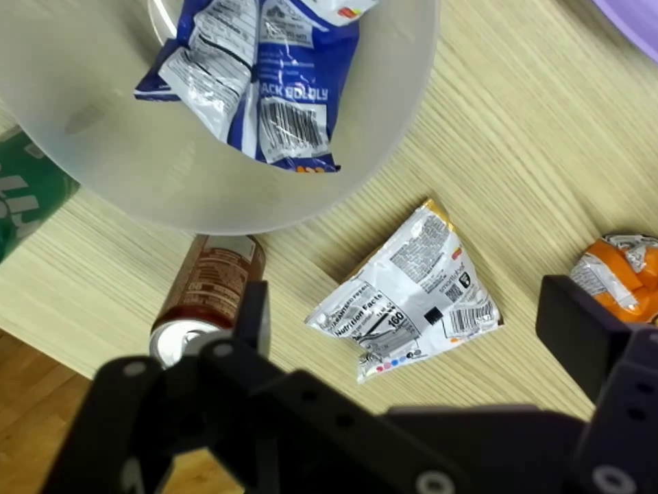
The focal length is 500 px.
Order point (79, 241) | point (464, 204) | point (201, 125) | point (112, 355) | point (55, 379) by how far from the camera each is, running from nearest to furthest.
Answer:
point (201, 125)
point (464, 204)
point (79, 241)
point (112, 355)
point (55, 379)

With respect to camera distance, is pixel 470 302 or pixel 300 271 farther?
pixel 300 271

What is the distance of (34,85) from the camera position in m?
0.25

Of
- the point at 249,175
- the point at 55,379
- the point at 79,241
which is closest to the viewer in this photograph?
the point at 249,175

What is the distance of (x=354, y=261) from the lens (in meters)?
0.38

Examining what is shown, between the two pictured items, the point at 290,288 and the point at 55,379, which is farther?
the point at 55,379

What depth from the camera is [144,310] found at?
40.7cm

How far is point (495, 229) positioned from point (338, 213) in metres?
0.11

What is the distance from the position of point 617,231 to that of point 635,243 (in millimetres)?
25

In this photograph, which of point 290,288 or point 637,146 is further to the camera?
point 290,288

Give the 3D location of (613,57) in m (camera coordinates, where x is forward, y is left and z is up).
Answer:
(0.293, -0.164, 0.109)

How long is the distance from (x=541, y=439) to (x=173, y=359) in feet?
0.80

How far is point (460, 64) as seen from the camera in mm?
297

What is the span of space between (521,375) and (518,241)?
0.14m

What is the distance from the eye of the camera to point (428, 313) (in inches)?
13.84

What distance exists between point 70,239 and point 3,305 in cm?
10.1

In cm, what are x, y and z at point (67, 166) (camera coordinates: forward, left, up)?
(24.1, 12.9, 4.0)

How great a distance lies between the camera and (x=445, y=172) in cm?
33.5

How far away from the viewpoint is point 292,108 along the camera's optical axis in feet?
0.85

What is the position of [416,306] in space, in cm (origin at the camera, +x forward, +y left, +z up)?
(35.9, -6.2, -4.2)

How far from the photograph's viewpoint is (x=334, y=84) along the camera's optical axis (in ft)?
0.84

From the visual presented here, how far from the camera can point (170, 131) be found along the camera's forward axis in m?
0.30

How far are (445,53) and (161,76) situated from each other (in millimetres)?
161
